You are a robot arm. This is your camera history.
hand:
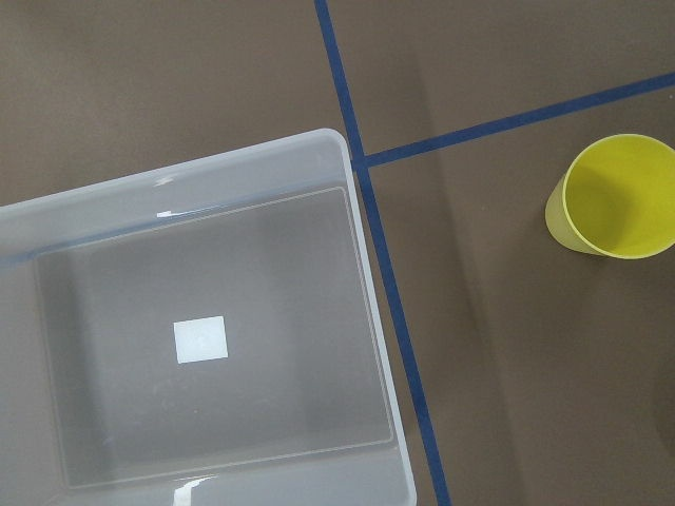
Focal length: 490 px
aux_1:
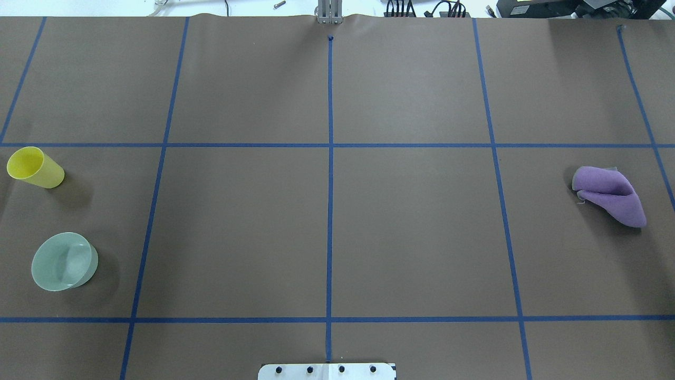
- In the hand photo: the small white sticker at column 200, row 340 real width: 4.4 cm
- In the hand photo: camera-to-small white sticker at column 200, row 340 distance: 41.3 cm
